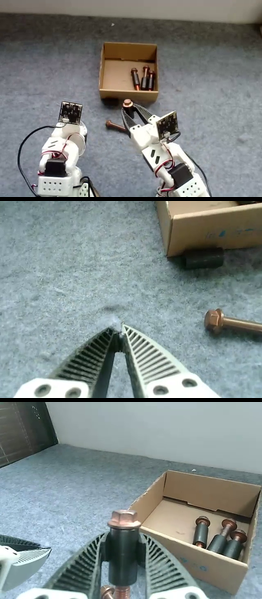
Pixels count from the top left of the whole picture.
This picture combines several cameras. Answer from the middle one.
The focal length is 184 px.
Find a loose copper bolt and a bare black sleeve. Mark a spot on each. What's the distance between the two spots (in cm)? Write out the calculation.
Loose copper bolt: pixel (228, 322), depth ≈ 14.8 cm
Bare black sleeve: pixel (203, 257), depth ≈ 16.9 cm
Offset across the image ≈ 5.8 cm
Depth offset = 16.9 - 14.8 = 2.1 cm
Total distance = √(offset across the image² + depth offset²) = √(5.8² + 2.1²) = 6.2 cm
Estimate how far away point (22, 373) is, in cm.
16.2
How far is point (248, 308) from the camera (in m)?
0.161
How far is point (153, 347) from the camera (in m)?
0.101
